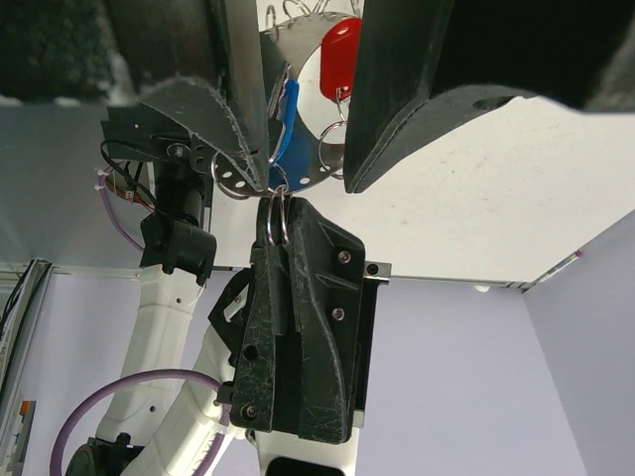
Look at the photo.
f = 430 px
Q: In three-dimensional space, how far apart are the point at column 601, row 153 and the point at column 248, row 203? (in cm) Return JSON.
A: {"estimate_cm": 51.4}
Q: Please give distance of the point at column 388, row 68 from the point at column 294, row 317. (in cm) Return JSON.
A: {"estimate_cm": 14.2}
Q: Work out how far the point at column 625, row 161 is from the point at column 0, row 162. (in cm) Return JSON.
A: {"estimate_cm": 87.3}
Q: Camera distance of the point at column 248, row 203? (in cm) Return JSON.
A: {"estimate_cm": 65.3}
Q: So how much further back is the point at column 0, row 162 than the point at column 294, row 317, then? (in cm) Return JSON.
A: {"estimate_cm": 33.2}
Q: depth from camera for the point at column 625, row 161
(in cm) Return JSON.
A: {"estimate_cm": 64.4}
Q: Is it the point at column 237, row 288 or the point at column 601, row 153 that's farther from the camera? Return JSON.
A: {"estimate": "point at column 601, row 153"}
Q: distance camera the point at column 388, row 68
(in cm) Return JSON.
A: {"estimate_cm": 8.5}
